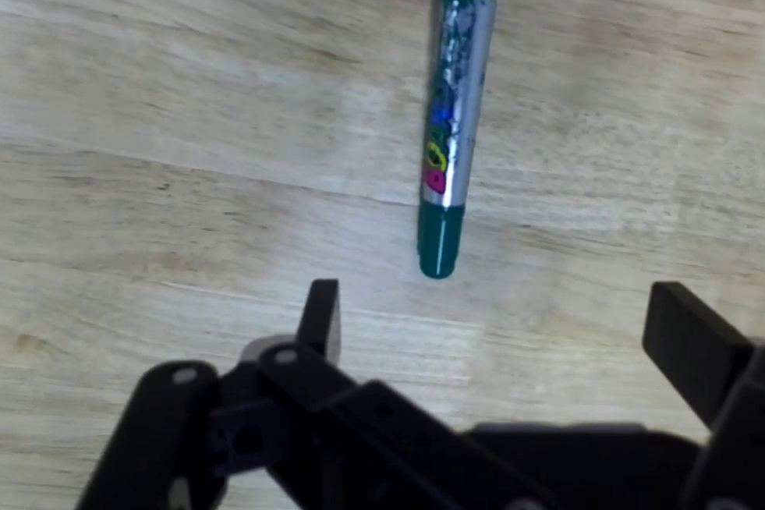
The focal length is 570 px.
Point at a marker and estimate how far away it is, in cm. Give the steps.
Location: (457, 105)
Opposite edges: (425, 113), (477, 120)
Span in the image = √((477 − 425)² + (120 − 113)²) = 52 px
True span ≈ 1.9 cm
Depth = focal length × true span / span in the image = 570 × 1.9 / 52 = 20.8 cm
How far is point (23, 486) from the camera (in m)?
0.28
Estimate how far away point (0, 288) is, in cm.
23.8
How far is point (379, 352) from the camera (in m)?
0.26
